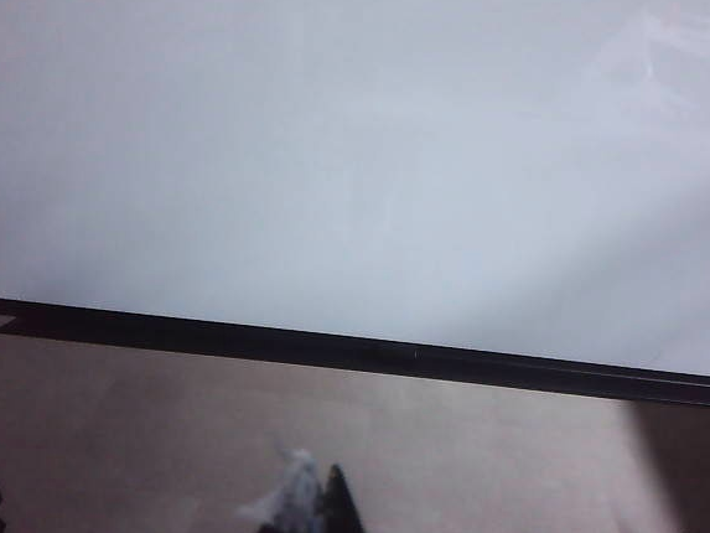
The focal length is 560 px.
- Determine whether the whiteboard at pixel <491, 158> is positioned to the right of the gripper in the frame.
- yes
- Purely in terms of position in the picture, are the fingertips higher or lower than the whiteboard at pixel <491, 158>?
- The fingertips are lower in the picture.
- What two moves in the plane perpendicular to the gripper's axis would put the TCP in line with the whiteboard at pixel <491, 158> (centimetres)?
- Move the gripper 8.9 centimetres to the right and 4.9 centimetres down.
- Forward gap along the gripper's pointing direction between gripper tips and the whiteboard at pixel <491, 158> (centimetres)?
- 31.8 centimetres in the pointing direction.
